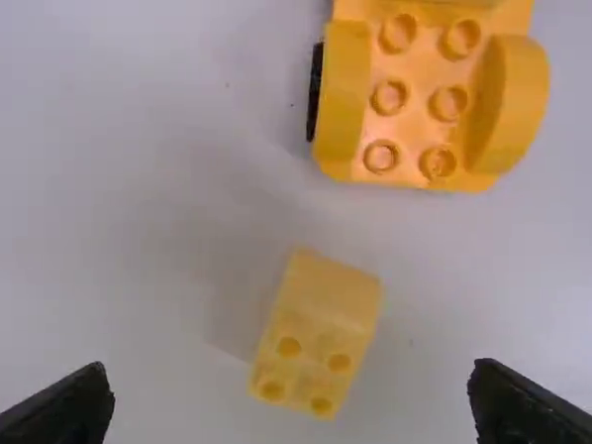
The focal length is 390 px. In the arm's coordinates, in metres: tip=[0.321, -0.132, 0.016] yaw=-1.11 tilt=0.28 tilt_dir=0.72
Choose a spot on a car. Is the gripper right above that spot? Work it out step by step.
Car: at (425, 110)
Spot straight below the gripper: (296, 341)
Gap right in the picture: about 0.036 m
Gap up in the picture: about 0.067 m
Picture right, in the arm's axes = (cos(yaw), sin(yaw)) = (cos(-1.11), sin(-1.11)) = (0.445, -0.896)
Picture up, in the arm's axes = (-sin(yaw), cos(yaw)) = (0.896, 0.445)
Move = gap right * picture right + gap up * picture up = 0.036 * (0.445, -0.896) + 0.067 * (0.896, 0.445) = (0.076, -0.002) m
New position = tip + move = (0.321, -0.132) + (0.076, -0.002) = (0.397, -0.134) m
Length of the move = sqrt(0.076^2 + (-0.002)^2) = 0.076 m
Lined up (within 0.02 m)? 0.076 >= 0.02, so no
